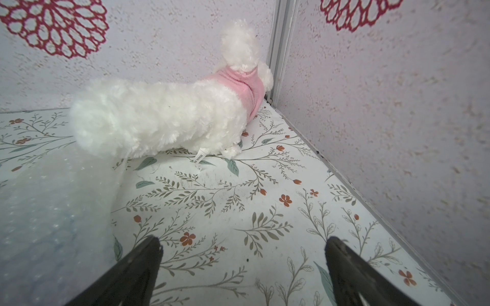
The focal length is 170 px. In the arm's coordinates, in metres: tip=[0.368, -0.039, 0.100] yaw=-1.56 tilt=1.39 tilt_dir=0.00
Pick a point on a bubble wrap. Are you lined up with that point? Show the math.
Bubble wrap: at (57, 238)
Where the gripper would land if lowered straight down: (237, 300)
Error right in the picture ≈ -0.120 m
Error up in the picture ≈ 0.009 m
Picture right, in the arm's axes = (cos(yaw), sin(yaw)) = (cos(-1.56), sin(-1.56)) = (0.011, -1.000)
Picture up, in the arm's axes = (-sin(yaw), cos(yaw)) = (1.000, 0.011)
Move = error right · picture right + error up · picture up = -0.120 · (0.011, -1.000) + 0.009 · (1.000, 0.011) = (0.008, 0.120) m
Goal = tip + move = (0.368, -0.039) + (0.008, 0.120) = (0.376, 0.081) m
Length of the move = √(0.008² + 0.120²) = 0.120 m
Lined up (within 0.02 m)? 0.120 ≥ 0.02, so no
